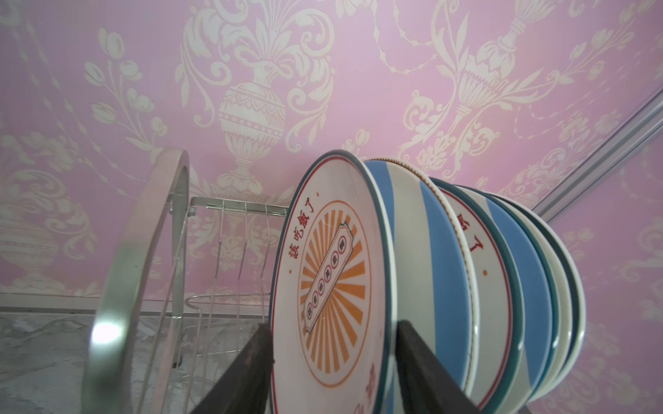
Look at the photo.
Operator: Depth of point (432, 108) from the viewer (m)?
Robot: 0.336 m
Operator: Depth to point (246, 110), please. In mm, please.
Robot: 296 mm
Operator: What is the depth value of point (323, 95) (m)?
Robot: 0.301 m
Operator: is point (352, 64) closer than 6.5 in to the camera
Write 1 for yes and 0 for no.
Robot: 0
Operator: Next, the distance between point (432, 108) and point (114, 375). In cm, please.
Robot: 38.6 cm
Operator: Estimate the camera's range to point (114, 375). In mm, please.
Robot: 91 mm
